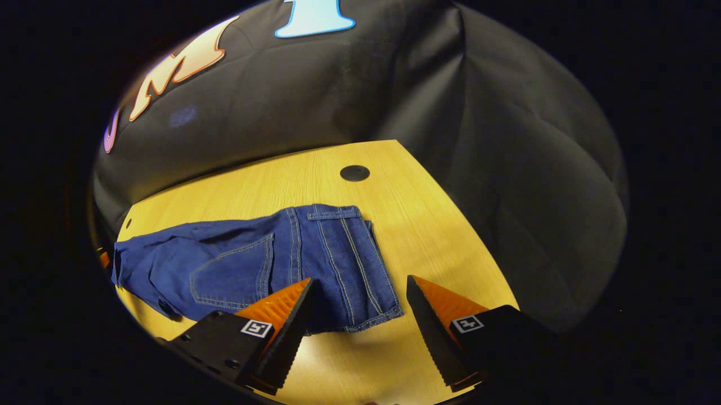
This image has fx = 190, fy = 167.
> depth of the table at pixel [428, 224]
21.8cm
